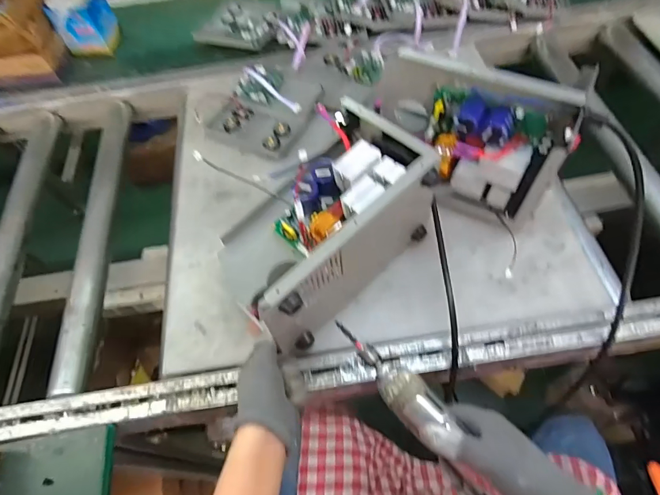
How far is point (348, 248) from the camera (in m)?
0.446
